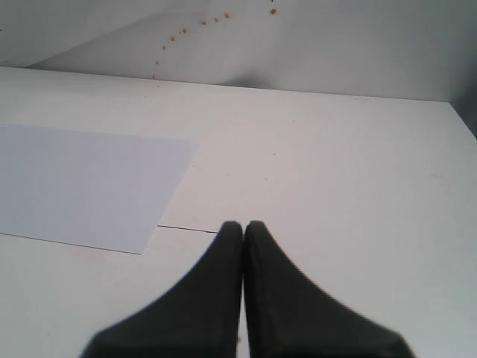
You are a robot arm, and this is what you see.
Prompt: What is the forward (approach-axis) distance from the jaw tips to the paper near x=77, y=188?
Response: 29.0 cm

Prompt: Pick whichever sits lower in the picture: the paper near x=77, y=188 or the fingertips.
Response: the fingertips

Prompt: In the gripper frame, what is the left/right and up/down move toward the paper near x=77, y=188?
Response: left: 18.3 cm / down: 10.1 cm

